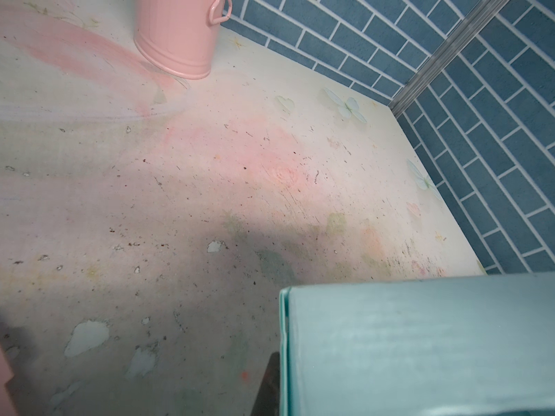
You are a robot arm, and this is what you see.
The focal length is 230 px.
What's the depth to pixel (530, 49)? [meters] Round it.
About 0.48 meters from the camera.

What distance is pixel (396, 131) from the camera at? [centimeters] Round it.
61 centimeters.

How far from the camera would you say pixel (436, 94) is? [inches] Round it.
About 25 inches from the camera.

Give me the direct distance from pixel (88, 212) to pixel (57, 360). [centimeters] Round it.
Just about 10 centimeters.

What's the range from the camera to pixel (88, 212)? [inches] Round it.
That's 7 inches.

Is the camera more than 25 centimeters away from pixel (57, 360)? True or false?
false

